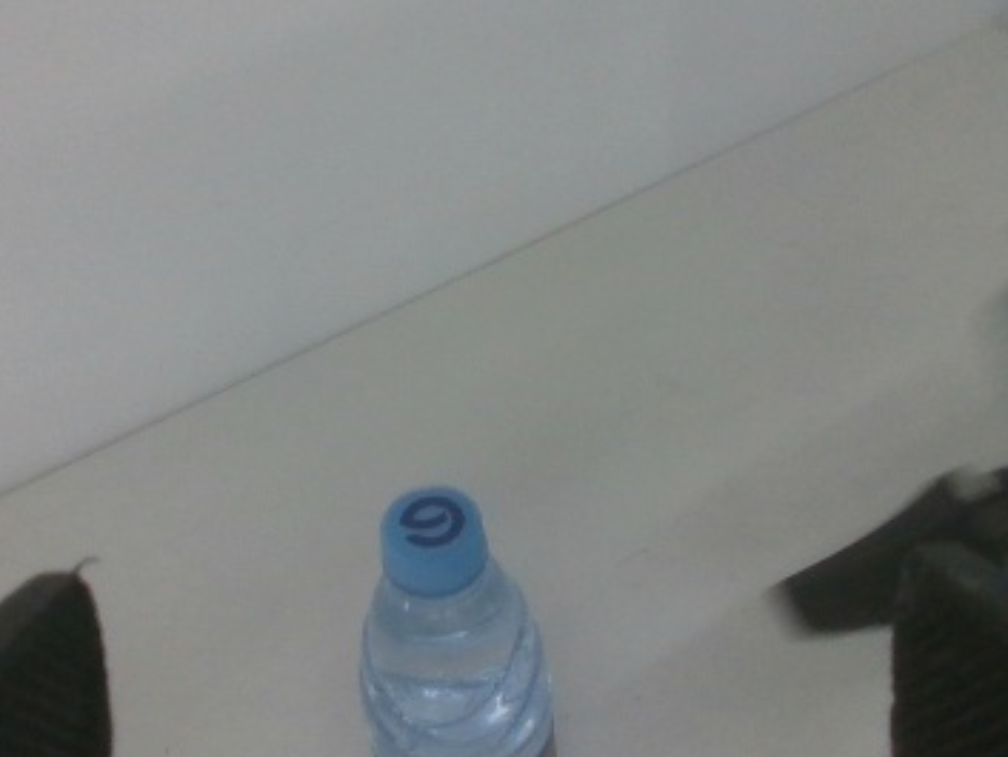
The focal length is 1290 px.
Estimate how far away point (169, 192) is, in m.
0.592
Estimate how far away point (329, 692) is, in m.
0.538
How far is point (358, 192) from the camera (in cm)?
65.4
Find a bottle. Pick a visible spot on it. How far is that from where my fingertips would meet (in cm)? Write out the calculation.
Where the fingertips would meet: at (513, 638), depth ~ 11.9 cm
Bottle: at (449, 667), depth ~ 39.0 cm
Forward = object depth - fingertip depth = 39.0 - 11.9 = 27.1 cm
Right of the fingertips ~ -1.1 cm
Down from the fingertips ~ 7.4 cm
Total distance = sqrt(forward**2 + right**2 + down**2) = sqrt(27.1**2 + (-1.1)**2 + 7.4**2) = 28.1 cm
